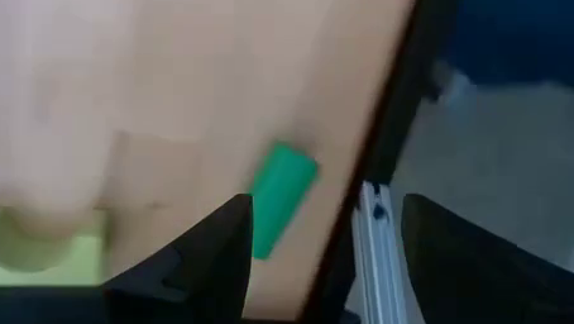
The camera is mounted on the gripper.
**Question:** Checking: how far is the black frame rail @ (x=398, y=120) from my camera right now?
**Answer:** 25.6 centimetres.

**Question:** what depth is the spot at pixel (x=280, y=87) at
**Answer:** 22.8 centimetres.

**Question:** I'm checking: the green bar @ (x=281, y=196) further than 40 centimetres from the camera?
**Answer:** No.

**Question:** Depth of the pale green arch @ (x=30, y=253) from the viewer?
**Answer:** 20.3 centimetres.

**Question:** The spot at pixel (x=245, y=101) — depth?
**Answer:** 22.5 centimetres.

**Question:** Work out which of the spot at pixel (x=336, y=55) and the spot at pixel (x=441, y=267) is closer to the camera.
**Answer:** The spot at pixel (x=441, y=267).

